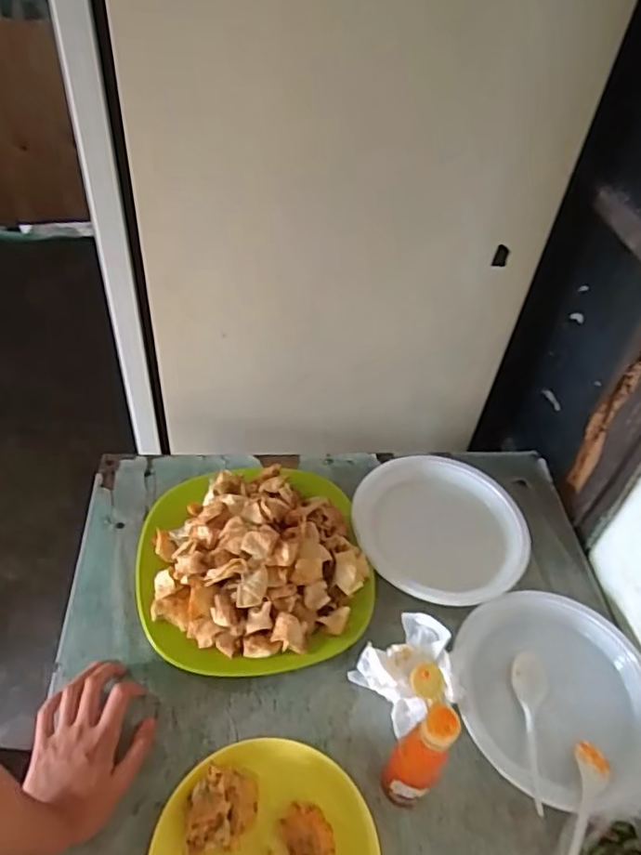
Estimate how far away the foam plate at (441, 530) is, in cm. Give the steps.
Edge pixels: (354, 530), (529, 532)
Physical span across the line of sight ≈ 20.7 cm
Span in pixels = sqrt((529 - 354)^2 + (532 - 530)^2) = 175 px
Focal length ≈ 600 px
Depth = focal length * physical span / span in pixels = 600 * 20.7 / 175 = 71.0 cm
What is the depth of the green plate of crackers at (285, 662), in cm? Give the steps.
Edge pixels: (134, 576), (375, 576)
Physical span across the line of sight ≈ 25.2 cm
Span in pixels = 375 - 134 = 241 px
Depth = focal length * physical span / span in pixels = 600 * 25.2 / 241 = 62.7 cm
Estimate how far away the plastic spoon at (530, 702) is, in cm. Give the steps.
Edge pixels: (537, 656), (537, 814)
Physical span across the line of sight ≈ 14.9 cm
Span in pixels = 814 - 656 = 158 px
Depth = focal length * physical span / span in pixels = 600 * 14.9 / 158 = 56.6 cm
